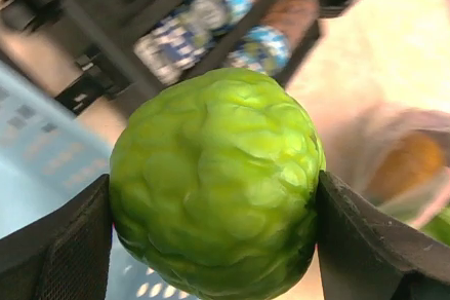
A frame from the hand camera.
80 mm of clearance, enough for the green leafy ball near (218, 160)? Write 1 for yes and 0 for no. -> 1
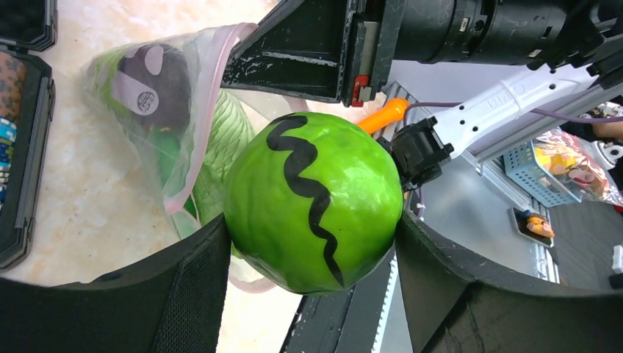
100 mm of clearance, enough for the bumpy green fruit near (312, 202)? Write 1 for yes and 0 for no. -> 1
